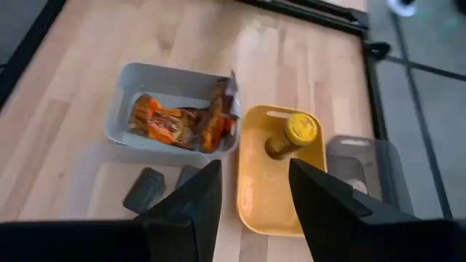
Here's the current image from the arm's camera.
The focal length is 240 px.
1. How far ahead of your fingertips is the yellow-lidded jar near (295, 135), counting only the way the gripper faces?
about 24.0 cm
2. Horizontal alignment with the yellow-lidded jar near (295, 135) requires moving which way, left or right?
right
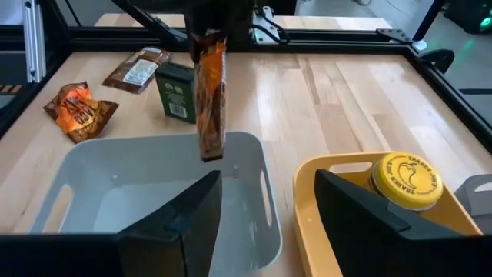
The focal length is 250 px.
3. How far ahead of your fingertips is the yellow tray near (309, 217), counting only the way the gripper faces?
about 14.2 cm
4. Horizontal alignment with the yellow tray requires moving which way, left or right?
right
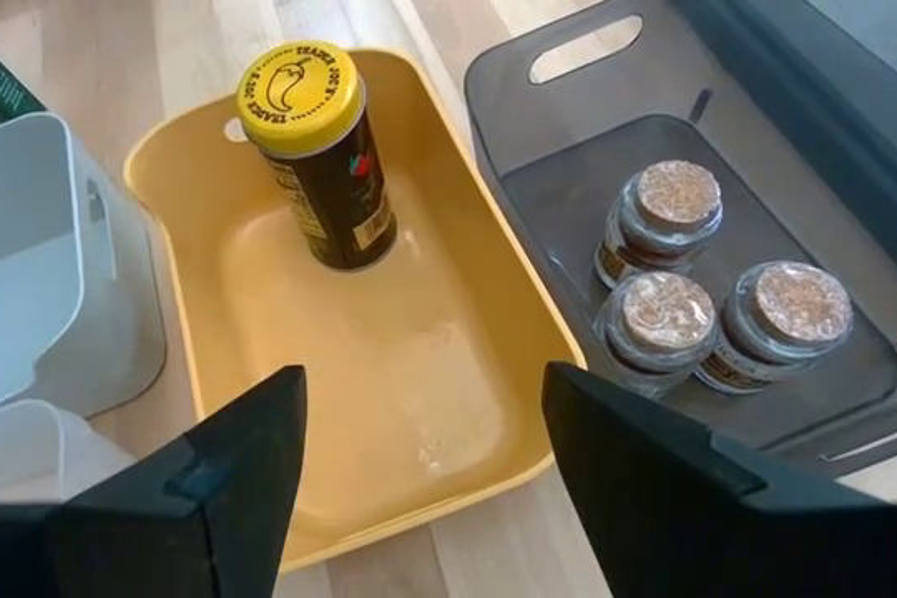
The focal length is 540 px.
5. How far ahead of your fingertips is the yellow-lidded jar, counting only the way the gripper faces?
about 11.6 cm
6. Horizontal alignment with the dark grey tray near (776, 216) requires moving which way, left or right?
right
